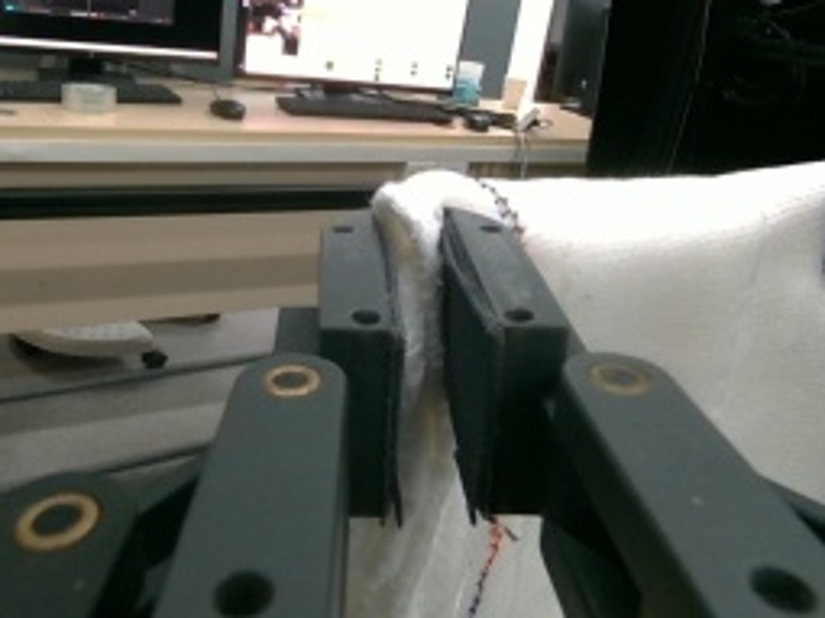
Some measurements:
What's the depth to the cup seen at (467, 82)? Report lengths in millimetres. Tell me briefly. 2096 millimetres or so.
